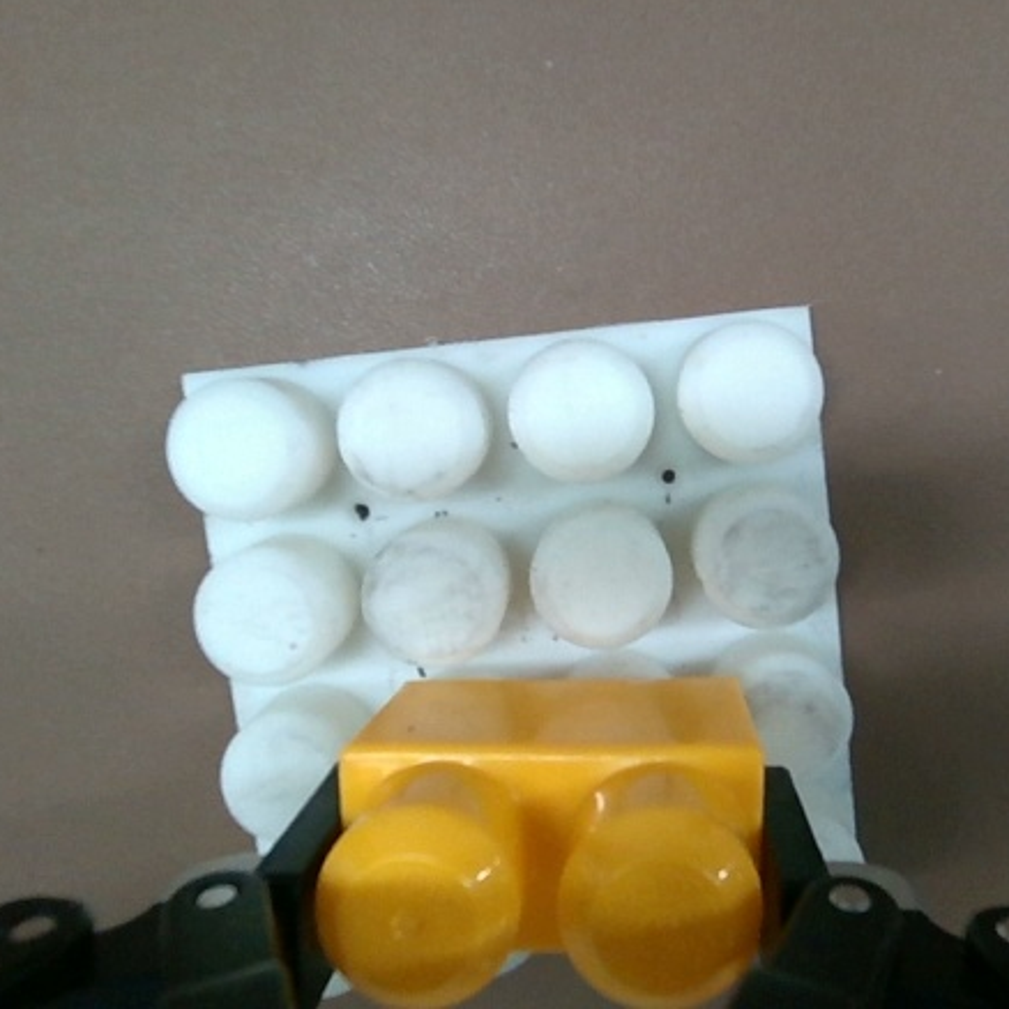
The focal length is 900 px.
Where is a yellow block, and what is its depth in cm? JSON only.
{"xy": [567, 814], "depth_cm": 13.0}
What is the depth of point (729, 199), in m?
0.184
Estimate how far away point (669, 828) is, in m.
0.117
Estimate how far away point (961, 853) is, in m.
0.198
